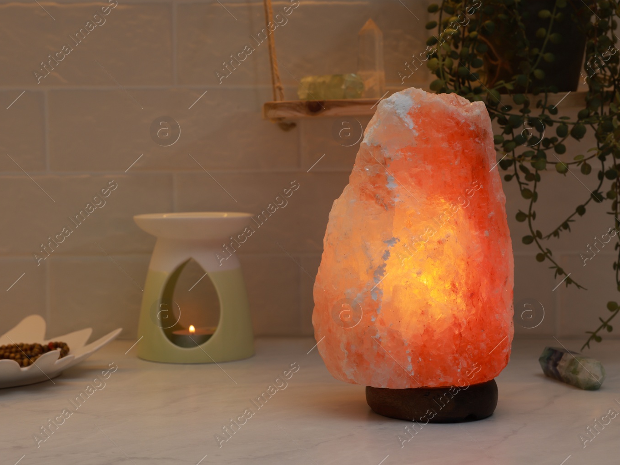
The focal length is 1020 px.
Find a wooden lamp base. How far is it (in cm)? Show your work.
Pixel: (435, 402)
Endpoints: (368, 404), (498, 401)
Apparent size = sqrt((498 - 368)^2 + (404 - 401)^2) = 130 px
Real size ≈ 9.1 cm
Depth = focal length * real size / apparent size = 1020 * 9.1 / 130 = 71.4 cm
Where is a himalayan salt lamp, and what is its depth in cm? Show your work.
Pixel: (420, 263)
Endpoints: (417, 420), (423, 91)
Apparent size = sqrt((423 - 417)^2 + (420 - 91)^2) = 329 px
Real size ≈ 22.8 cm
Depth = focal length * real size / apparent size = 1020 * 22.8 / 329 = 70.7 cm
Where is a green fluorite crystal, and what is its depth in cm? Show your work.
Pixel: (572, 368)
Endpoints: (539, 356), (604, 380)
Apparent size = sqrt((604 - 539)^2 + (380 - 356)^2) = 69 px
Real size ≈ 5.5 cm
Depth = focal length * real size / apparent size = 1020 * 5.5 / 69 = 81.3 cm
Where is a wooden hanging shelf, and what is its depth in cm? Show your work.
Pixel: (320, 109)
Endpoints: (263, 110), (376, 106)
Apparent size = sqrt((376 - 263)^2 + (110 - 106)^2) = 113 px
Real size ≈ 10.1 cm
Depth = focal length * real size / apparent size = 1020 * 10.1 / 113 = 91.2 cm
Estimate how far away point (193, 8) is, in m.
0.990
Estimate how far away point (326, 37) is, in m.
0.996
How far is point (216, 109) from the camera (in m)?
0.998
